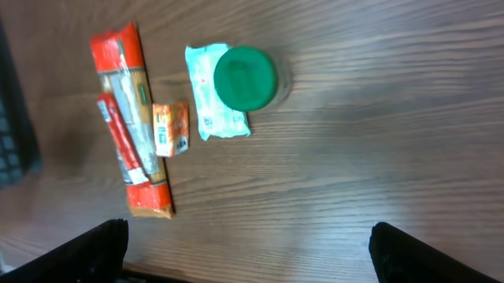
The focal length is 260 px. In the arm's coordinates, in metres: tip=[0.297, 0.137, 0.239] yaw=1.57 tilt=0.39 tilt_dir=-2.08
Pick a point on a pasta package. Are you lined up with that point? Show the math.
Pasta package: at (116, 49)
Spot straight below the gripper: (318, 124)
Gap right in the image: about -0.288 m
Gap up in the image: about 0.097 m
Image right, in the arm's axes = (cos(yaw), sin(yaw)) = (cos(1.57), sin(1.57)) = (0.001, 1.000)
Image up, in the arm's axes = (-sin(yaw), cos(yaw)) = (-1.000, 0.001)
Move = gap right * image right + gap up * image up = -0.288 * (0.001, 1.000) + 0.097 * (-1.000, 0.001) = (-0.097, -0.288) m
Target = tip + move = (0.297, 0.137) + (-0.097, -0.288) = (0.200, -0.151) m
Length of the move = sqrt((-0.097)^2 + (-0.288)^2) = 0.304 m
Lined up (within 0.02 m)? 0.304 >= 0.02, so no
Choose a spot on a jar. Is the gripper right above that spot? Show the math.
Jar: at (253, 79)
Spot straight below the gripper: (318, 124)
Gap right in the image: about -0.058 m
Gap up in the image: about 0.055 m
Image right, in the arm's axes = (cos(yaw), sin(yaw)) = (cos(1.57), sin(1.57)) = (0.001, 1.000)
Image up, in the arm's axes = (-sin(yaw), cos(yaw)) = (-1.000, 0.001)
Move = gap right * image right + gap up * image up = -0.058 * (0.001, 1.000) + 0.055 * (-1.000, 0.001) = (-0.055, -0.058) m
Target = tip + move = (0.297, 0.137) + (-0.055, -0.058) = (0.242, 0.079) m
Length of the move = sqrt((-0.055)^2 + (-0.058)^2) = 0.080 m
Lined up (within 0.02 m)? 0.080 >= 0.02, so no
